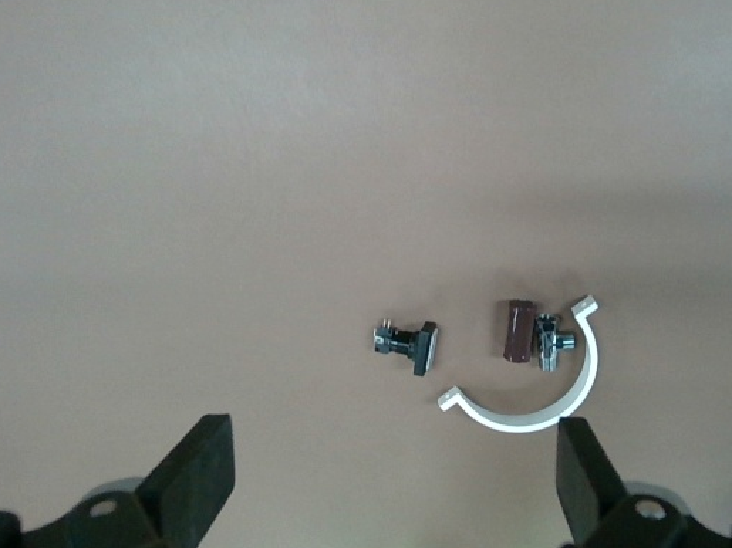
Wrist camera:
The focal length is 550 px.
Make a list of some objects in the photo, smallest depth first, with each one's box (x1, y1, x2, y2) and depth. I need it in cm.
1. brown cylinder: [503, 300, 537, 363], 56.4 cm
2. metal pipe fitting: [534, 314, 576, 372], 57.2 cm
3. white curved plastic handle: [438, 297, 598, 433], 59.3 cm

